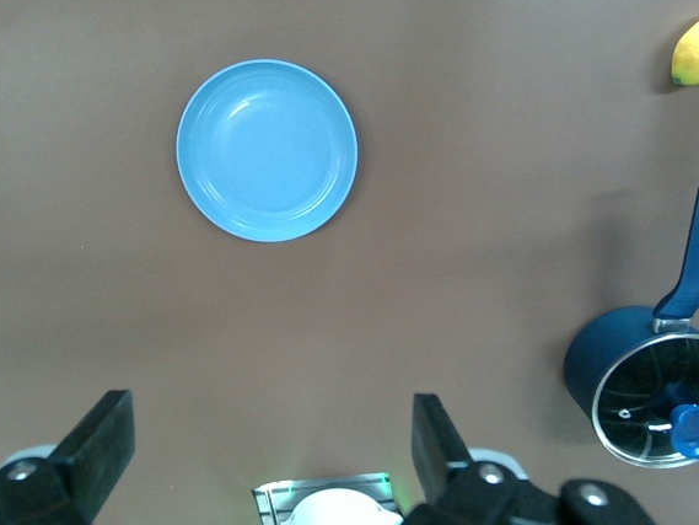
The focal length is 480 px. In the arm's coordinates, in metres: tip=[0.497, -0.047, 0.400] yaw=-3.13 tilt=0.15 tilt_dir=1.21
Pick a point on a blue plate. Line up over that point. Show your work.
Blue plate: pixel (267, 150)
Where the gripper would land: (315, 194)
Offset right in the image ≈ -0.054 m
Offset up in the image ≈ 0.051 m
Image right, in the arm's axes = (cos(yaw), sin(yaw)) = (cos(-3.13), sin(-3.13)) = (-1.000, -0.012)
Image up, in the arm's axes = (-sin(yaw), cos(yaw)) = (0.012, -1.000)
Move = offset right · image right + offset up · image up = -0.054 · (-1.000, -0.012) + 0.051 · (0.012, -1.000) = (0.055, -0.050) m
Target = tip + move = (0.497, -0.047) + (0.055, -0.050) = (0.552, -0.097) m
Length of the move = √(0.055² + (-0.050)²) = 0.074 m
Lined up to begin with (within 0.02 m)? 0.074 ≥ 0.02, so no
